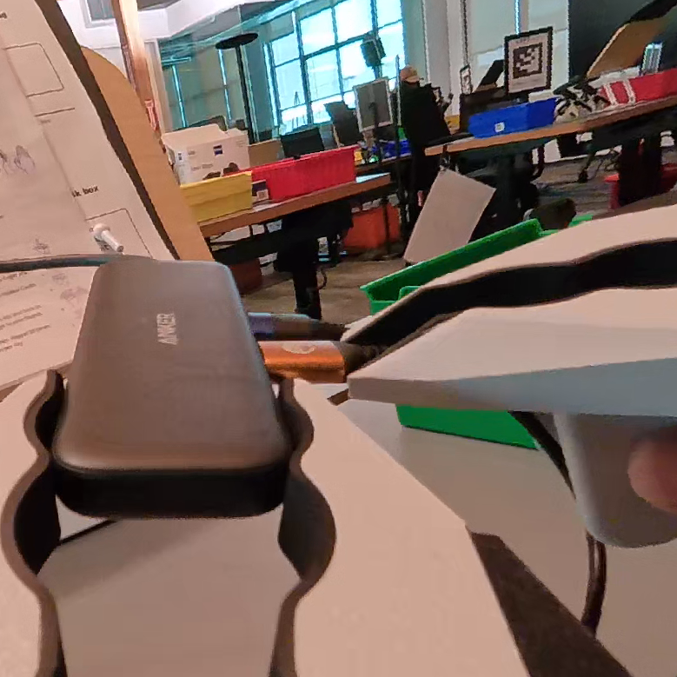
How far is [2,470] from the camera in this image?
9.4 centimetres

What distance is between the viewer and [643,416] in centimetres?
15.5

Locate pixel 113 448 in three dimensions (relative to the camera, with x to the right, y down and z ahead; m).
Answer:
(-0.036, 0.018, 0.106)

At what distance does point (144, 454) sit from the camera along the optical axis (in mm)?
106

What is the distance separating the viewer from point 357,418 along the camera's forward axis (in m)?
0.55

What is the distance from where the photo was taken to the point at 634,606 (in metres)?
0.30

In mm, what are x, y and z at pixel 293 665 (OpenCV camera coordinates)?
(-5, 35, 71)

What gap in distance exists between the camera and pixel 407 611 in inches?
3.22

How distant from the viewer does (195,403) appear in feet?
0.40

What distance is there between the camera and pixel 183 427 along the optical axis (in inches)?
4.50

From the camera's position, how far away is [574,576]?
1.073ft
